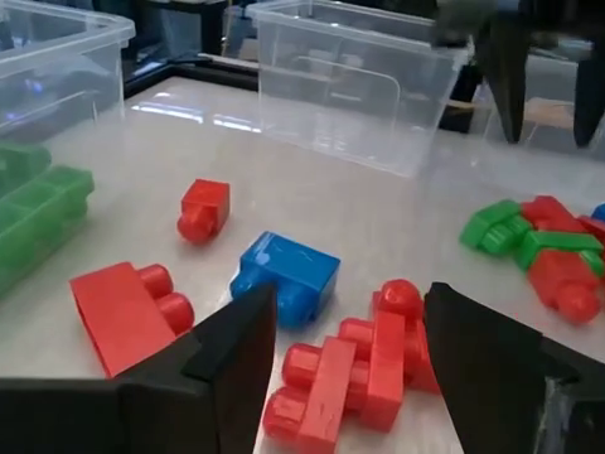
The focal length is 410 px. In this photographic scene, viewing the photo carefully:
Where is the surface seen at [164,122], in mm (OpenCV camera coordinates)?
(-182, -137, 537)

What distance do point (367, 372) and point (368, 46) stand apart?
1.057 ft

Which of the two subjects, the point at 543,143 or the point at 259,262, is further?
the point at 543,143

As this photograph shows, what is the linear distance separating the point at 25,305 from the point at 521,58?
387mm

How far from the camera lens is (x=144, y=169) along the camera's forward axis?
436mm

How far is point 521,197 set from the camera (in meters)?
0.493

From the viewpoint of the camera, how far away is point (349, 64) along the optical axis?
0.434 m

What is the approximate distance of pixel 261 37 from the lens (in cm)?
45.8

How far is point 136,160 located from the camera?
44.9cm

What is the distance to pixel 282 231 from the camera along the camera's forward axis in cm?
37.7

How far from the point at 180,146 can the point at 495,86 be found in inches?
13.44

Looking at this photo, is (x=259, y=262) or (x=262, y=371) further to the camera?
(x=259, y=262)

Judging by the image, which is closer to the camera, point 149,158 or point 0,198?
point 0,198

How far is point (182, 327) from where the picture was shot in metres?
0.252

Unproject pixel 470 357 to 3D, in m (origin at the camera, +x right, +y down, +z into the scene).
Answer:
(0.032, 0.025, 0.077)

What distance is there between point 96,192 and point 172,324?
169 mm

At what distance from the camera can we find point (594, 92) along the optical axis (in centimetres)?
30.0

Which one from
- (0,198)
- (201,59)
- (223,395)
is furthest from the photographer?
(201,59)

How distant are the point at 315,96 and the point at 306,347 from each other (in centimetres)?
31.9

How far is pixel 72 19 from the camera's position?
0.335 meters

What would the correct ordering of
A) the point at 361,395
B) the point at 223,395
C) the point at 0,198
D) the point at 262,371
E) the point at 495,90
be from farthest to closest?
the point at 495,90
the point at 0,198
the point at 361,395
the point at 262,371
the point at 223,395

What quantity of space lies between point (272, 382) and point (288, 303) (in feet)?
0.166

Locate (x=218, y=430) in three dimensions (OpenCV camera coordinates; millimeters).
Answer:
(-13, 32, 63)
